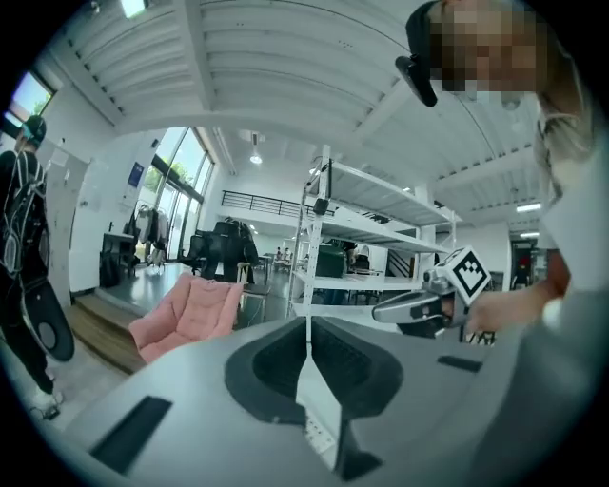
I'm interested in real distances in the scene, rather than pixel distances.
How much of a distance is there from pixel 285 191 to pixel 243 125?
578.7 centimetres

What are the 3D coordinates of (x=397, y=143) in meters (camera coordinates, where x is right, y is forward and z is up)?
(1.303, 1.548, 1.393)

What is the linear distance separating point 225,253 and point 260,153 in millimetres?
6248

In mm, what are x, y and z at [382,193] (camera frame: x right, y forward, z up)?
(721, 1189, 453)

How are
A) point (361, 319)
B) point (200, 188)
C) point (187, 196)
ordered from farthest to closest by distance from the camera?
point (200, 188)
point (187, 196)
point (361, 319)

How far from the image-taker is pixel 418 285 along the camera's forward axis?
3.495 ft

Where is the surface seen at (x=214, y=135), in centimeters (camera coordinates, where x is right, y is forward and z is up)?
(-338.1, 411.5, 404.9)

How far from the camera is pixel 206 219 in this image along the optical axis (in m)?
5.481

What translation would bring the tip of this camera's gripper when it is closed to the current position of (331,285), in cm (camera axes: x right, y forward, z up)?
(16.9, 77.6, -22.7)

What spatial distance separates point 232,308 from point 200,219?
6.010 meters

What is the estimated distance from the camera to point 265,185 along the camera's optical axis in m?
6.941

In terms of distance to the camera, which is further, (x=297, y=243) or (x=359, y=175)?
(x=297, y=243)

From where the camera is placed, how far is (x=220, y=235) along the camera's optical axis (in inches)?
64.23

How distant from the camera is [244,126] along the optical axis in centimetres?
140.5

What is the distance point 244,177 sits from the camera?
6837mm

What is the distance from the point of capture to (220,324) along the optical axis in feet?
2.708

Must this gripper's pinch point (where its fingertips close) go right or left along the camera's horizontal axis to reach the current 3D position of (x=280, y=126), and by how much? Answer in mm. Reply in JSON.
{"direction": "left", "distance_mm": 290}

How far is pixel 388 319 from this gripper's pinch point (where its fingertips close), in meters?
0.155

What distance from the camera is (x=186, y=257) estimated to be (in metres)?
2.325

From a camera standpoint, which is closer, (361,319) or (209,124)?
(361,319)

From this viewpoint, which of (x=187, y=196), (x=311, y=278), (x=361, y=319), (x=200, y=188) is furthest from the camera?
(x=200, y=188)

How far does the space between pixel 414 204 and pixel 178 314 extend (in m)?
2.367

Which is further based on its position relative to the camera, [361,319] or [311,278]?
[361,319]

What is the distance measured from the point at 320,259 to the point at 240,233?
1.251 m

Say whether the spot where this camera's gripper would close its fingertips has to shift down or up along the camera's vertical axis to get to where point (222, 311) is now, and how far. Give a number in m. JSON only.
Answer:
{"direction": "down", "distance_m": 0.487}

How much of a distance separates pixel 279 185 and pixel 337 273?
22.623 feet

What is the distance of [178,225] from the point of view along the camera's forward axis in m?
3.991
